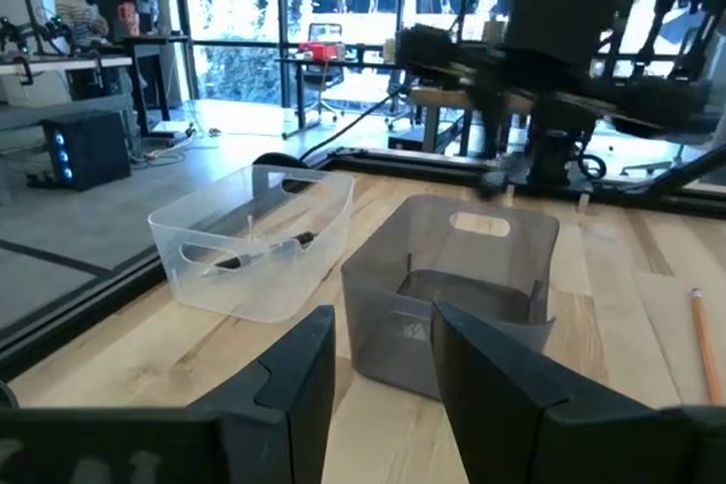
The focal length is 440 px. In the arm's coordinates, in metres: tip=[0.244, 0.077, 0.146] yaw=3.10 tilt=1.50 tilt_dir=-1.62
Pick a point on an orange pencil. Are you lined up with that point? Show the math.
Orange pencil: pixel (714, 382)
Spot straight below the gripper: below the image
Gap right in the image ~ 0.269 m
Gap up in the image ~ 0.157 m
Image right, in the arm's axes = (cos(yaw), sin(yaw)) = (cos(3.10), sin(3.10)) = (-0.999, 0.042)
Image up, in the arm's axes = (-sin(yaw), cos(yaw)) = (-0.042, -0.999)
Move = gap right * image right + gap up * image up = 0.269 * (-0.999, 0.042) + 0.157 * (-0.042, -0.999) = (-0.275, -0.146) m
Target = tip + move = (0.244, 0.077) + (-0.275, -0.146) = (-0.031, -0.069) m
Length of the move = sqrt((-0.275)**2 + (-0.146)**2) = 0.311 m
Lined up (within 0.02 m)? 0.311 >= 0.02, so no
